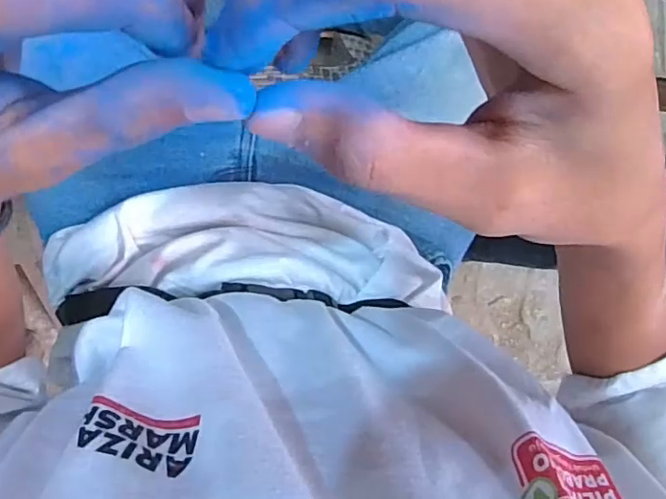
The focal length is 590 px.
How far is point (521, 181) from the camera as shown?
11.5 centimetres

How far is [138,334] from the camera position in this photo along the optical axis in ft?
0.919

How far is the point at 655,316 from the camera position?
239 millimetres

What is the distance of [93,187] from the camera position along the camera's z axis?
438 millimetres

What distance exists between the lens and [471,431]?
0.820 feet

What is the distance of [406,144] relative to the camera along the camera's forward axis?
0.109m

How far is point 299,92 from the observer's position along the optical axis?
0.107 m

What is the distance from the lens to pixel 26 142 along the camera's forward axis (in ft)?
0.350
